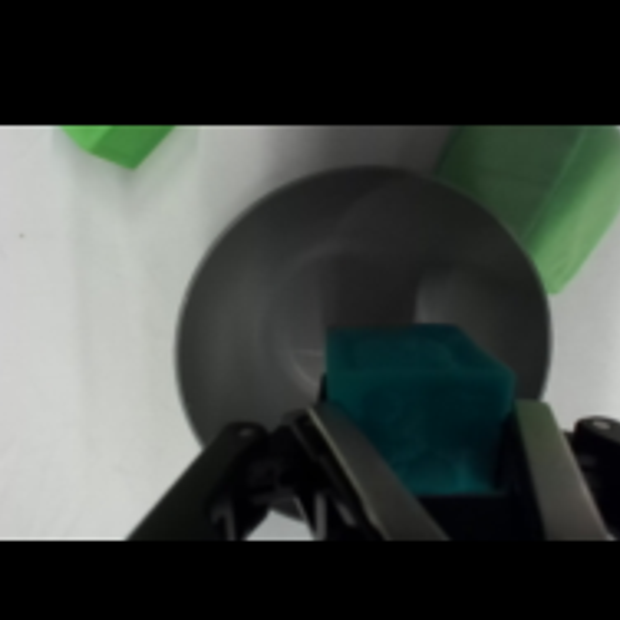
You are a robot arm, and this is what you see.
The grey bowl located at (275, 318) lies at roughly 23.5 cm from the camera.
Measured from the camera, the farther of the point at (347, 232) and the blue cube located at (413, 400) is the point at (347, 232).
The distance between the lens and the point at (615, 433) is 10.0 cm.
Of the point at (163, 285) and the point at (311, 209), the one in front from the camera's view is the point at (311, 209).
